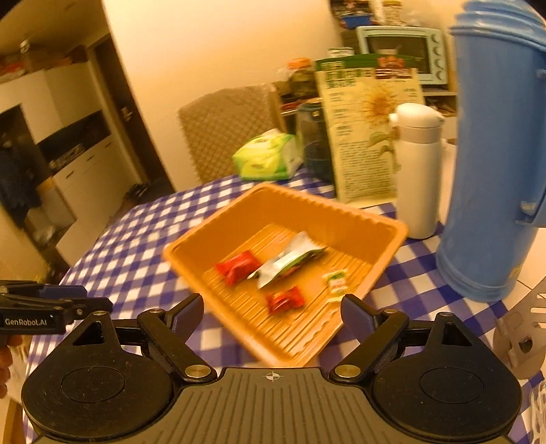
> Estimate the distance from the camera to the spot at pixel x=140, y=328. I need it in inches.
Approx. 3.1 inches
> Estimate the distance from the camera to the spot at pixel x=467, y=249. I need it in inches.
Approx. 8.8 inches
> Estimate the distance from the camera to the spot at pixel x=193, y=300. I need it in inches.
Approx. 4.4 inches
> Estimate the distance from the camera to the spot at pixel x=404, y=60. I need it in inches.
Approx. 12.7 inches
> Estimate the distance from the camera to the spot at pixel x=115, y=63. I need it in inches.
Approx. 85.0 inches
> Estimate the distance from the camera to the spot at pixel x=235, y=191. I need it in inches.
Approx. 23.4 inches
